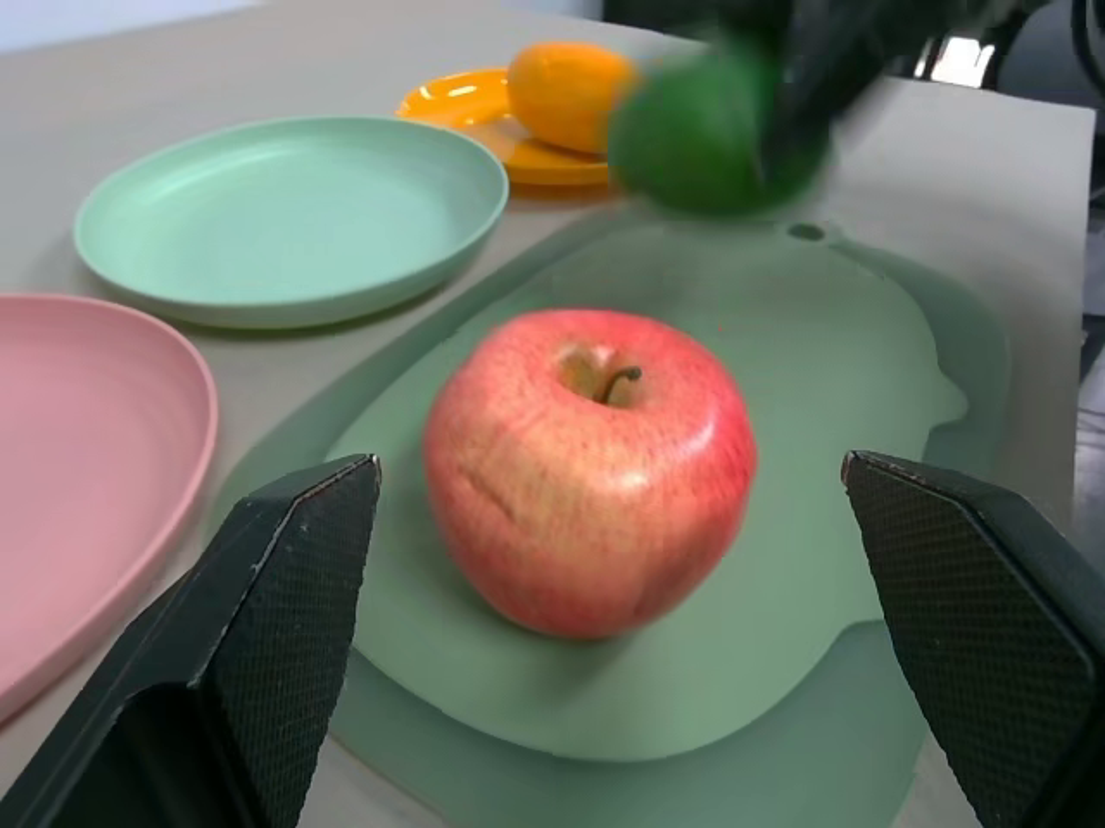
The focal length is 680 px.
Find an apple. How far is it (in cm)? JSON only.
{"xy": [589, 468], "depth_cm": 13.8}
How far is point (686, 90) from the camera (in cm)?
18.3
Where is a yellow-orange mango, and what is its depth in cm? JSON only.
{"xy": [570, 90], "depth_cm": 38.7}
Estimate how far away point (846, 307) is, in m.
0.30
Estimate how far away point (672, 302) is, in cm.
29.6
